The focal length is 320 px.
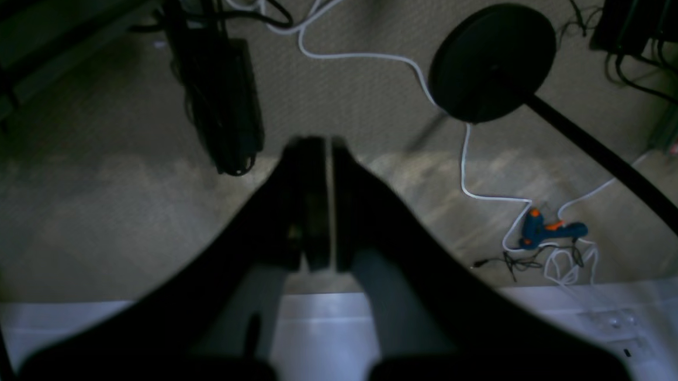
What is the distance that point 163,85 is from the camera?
445 mm

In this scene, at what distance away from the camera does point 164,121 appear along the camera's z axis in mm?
480

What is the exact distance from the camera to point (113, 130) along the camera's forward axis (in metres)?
0.479

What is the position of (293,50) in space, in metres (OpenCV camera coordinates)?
(-0.068, -0.209, 0.472)

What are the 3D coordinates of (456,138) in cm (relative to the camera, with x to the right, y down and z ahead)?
(22.0, -9.7, 60.8)

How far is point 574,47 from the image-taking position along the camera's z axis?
1.735ft

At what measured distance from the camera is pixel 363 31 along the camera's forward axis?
47.2 centimetres

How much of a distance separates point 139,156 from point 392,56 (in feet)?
1.440

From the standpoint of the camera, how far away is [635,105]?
61.7 cm

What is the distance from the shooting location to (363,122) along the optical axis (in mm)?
565

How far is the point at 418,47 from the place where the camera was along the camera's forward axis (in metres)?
0.497

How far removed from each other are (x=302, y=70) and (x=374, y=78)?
0.383 feet

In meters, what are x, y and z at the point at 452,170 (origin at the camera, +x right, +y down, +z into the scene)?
(0.228, -0.041, 0.653)

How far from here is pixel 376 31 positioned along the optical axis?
47.4cm
